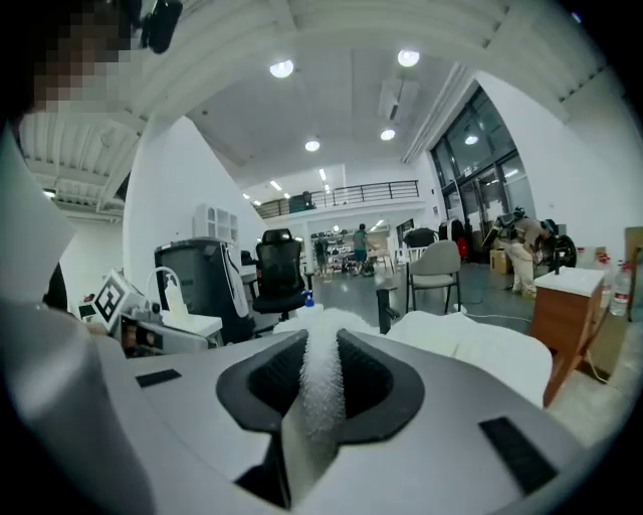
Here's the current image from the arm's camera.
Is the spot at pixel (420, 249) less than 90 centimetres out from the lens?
nope

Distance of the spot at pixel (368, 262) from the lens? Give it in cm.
450 centimetres

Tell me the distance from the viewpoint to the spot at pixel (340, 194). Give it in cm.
661 centimetres

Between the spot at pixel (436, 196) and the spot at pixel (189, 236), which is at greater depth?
the spot at pixel (436, 196)

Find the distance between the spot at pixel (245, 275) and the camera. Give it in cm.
267 centimetres

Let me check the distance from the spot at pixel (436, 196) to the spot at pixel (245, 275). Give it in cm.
676 centimetres

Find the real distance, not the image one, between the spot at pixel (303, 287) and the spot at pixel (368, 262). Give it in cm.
322 centimetres

